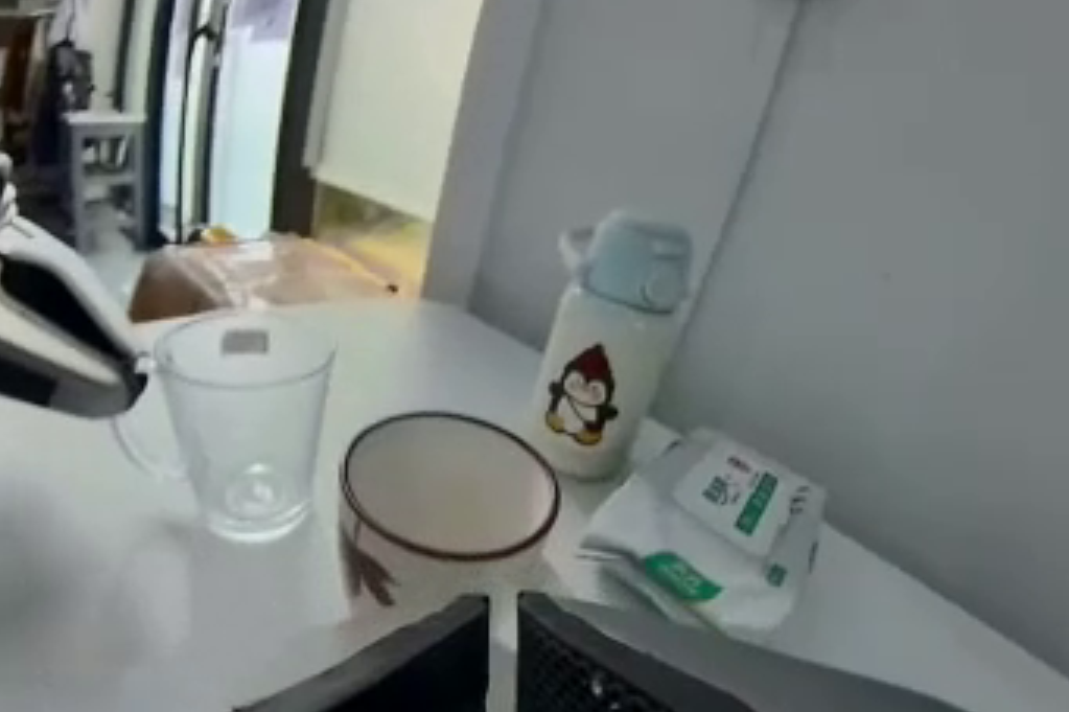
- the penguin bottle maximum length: 182 millimetres
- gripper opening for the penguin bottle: 77 millimetres
